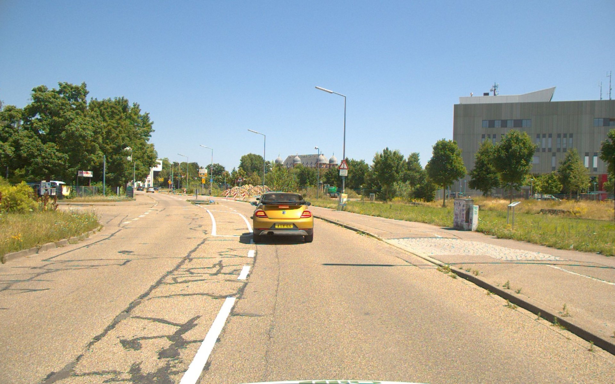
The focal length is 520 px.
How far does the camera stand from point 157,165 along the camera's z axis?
78.5 meters

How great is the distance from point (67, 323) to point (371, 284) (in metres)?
4.67

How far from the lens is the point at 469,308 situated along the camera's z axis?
688 cm

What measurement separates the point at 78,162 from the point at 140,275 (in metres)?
41.0

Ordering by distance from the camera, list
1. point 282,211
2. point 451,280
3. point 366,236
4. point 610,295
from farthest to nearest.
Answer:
point 366,236
point 282,211
point 451,280
point 610,295

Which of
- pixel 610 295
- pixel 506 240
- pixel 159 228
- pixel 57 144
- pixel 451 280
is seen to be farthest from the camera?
pixel 57 144

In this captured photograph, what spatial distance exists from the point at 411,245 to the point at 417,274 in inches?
195

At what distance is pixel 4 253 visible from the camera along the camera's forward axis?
1123 centimetres

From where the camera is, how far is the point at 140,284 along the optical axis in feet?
28.6

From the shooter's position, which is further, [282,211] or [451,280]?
[282,211]

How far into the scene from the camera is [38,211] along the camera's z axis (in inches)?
932

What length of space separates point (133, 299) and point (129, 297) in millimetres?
136

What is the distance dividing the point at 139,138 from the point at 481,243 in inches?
2536

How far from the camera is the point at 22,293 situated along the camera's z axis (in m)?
8.00

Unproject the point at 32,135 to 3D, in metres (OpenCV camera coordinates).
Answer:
(-22.41, -4.07, 41.45)

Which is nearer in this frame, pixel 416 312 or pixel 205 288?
pixel 416 312

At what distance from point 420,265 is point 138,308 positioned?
19.9 ft

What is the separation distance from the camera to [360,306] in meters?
6.95

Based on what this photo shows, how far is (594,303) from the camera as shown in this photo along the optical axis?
684cm

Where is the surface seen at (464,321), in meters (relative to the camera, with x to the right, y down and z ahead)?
(1.79, 1.50, 6.11)

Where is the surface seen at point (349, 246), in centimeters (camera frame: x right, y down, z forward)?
(106, 156, 1479)

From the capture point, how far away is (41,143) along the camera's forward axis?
138 feet

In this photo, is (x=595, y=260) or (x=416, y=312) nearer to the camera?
(x=416, y=312)
